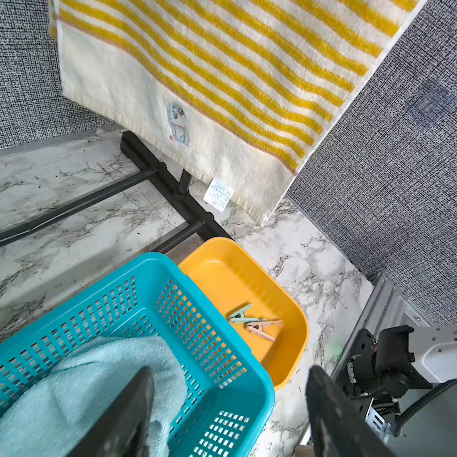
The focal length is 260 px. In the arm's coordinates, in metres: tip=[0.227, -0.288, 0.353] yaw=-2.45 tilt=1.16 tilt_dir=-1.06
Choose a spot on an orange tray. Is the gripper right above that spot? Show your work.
Orange tray: at (224, 272)
Going straight down, the gripper lands at: (134, 423)
Error right in the picture ≈ 0.127 m
Error up in the picture ≈ 0.235 m
Picture right, in the arm's axes = (cos(yaw), sin(yaw)) = (cos(-2.45), sin(-2.45)) = (-0.770, -0.638)
Picture up, in the arm's axes = (-sin(yaw), cos(yaw)) = (0.638, -0.770)
Move = error right · picture right + error up · picture up = 0.127 · (-0.770, -0.638) + 0.235 · (0.638, -0.770) = (0.052, -0.262) m
Goal = tip + move = (0.227, -0.288) + (0.052, -0.262) = (0.279, -0.550) m
Length of the move = √(0.052² + (-0.262)²) = 0.267 m
Lined up (within 0.02 m)? 0.267 ≥ 0.02, so no
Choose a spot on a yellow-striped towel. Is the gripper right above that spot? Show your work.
Yellow-striped towel: at (232, 81)
Going straight down, the gripper lands at: (134, 423)
Error right in the picture ≈ 0.015 m
Error up in the picture ≈ 0.273 m
Picture right, in the arm's axes = (cos(yaw), sin(yaw)) = (cos(-2.45), sin(-2.45)) = (-0.770, -0.638)
Picture up, in the arm's axes = (-sin(yaw), cos(yaw)) = (0.638, -0.770)
Move = error right · picture right + error up · picture up = 0.015 · (-0.770, -0.638) + 0.273 · (0.638, -0.770) = (0.163, -0.220) m
Goal = tip + move = (0.227, -0.288) + (0.163, -0.220) = (0.390, -0.508) m
Length of the move = √(0.163² + (-0.220)²) = 0.274 m
Lined up (within 0.02 m)? 0.274 ≥ 0.02, so no
